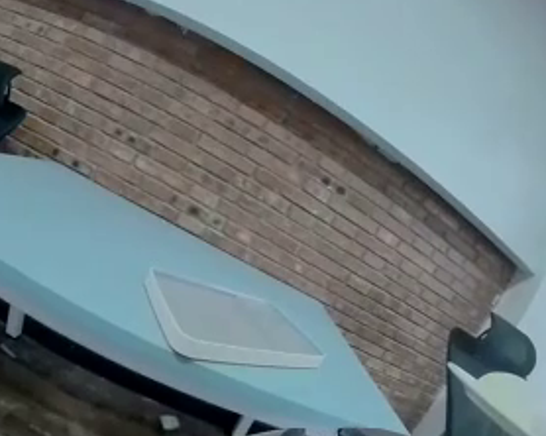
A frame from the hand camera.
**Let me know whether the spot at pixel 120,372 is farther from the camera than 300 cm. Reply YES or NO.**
NO.

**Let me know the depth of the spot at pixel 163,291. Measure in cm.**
Approx. 48.6 cm.

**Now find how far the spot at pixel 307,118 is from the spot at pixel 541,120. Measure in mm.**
Approx. 1161 mm.

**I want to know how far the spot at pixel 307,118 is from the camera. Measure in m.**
Approx. 1.192 m.

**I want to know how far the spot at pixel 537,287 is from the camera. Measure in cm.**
Approx. 111.3 cm.

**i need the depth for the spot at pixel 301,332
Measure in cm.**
Approx. 60.2 cm.

